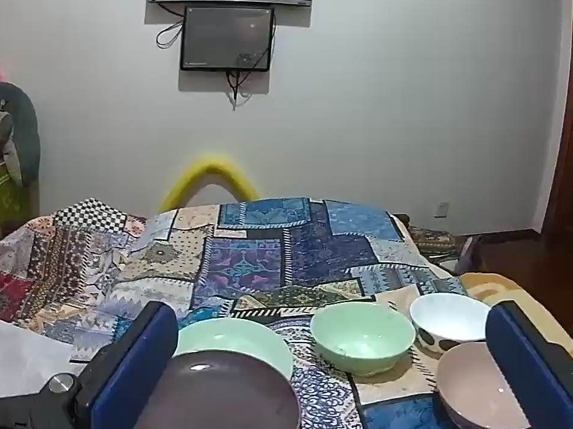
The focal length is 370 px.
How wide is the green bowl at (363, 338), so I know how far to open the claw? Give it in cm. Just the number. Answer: 13.6
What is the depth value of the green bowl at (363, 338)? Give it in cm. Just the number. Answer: 51.5
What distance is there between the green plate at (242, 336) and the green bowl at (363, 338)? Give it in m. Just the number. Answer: 0.176
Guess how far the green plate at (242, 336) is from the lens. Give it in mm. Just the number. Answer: 504
